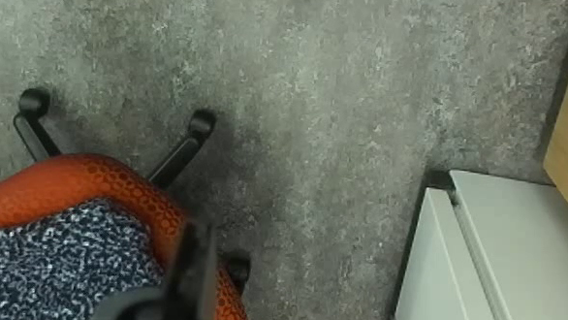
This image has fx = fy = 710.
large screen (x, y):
no large screen in this image
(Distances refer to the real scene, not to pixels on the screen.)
dist point 540,80 to point 352,115:
0.37 m
